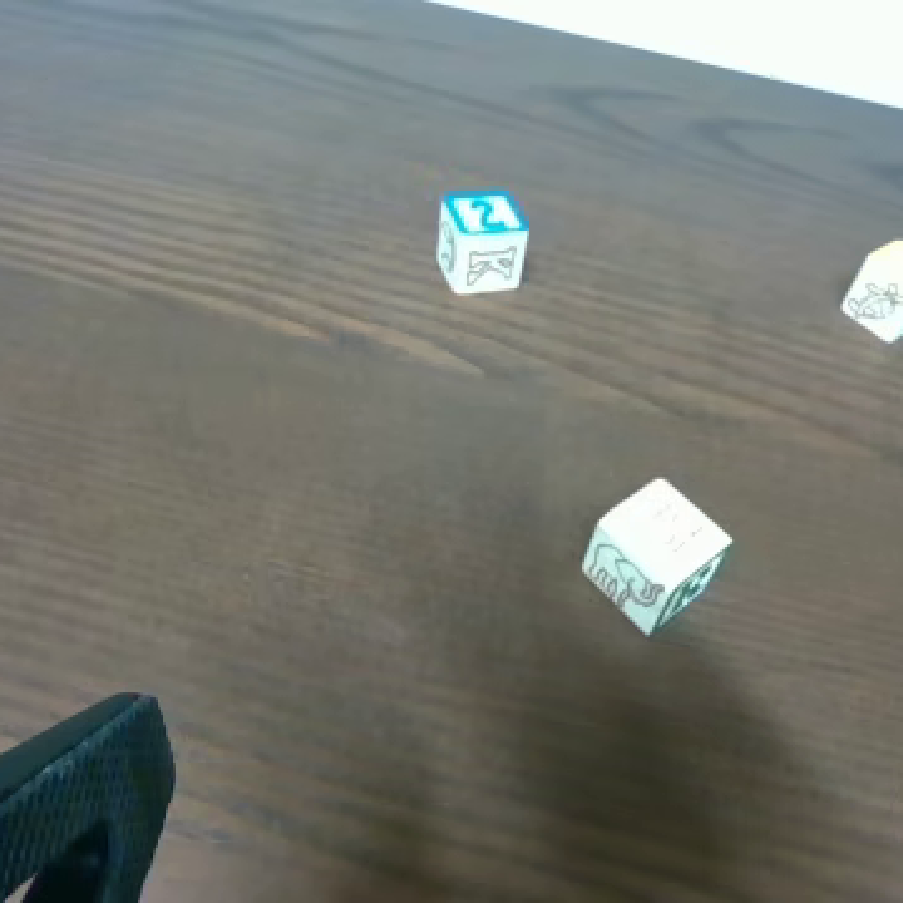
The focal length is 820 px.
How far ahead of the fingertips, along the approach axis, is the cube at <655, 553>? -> Approximately 12.7 centimeters
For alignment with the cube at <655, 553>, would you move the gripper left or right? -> Right
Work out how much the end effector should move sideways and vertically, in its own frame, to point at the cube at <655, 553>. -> Right 3.5 centimeters, then down 5.7 centimeters
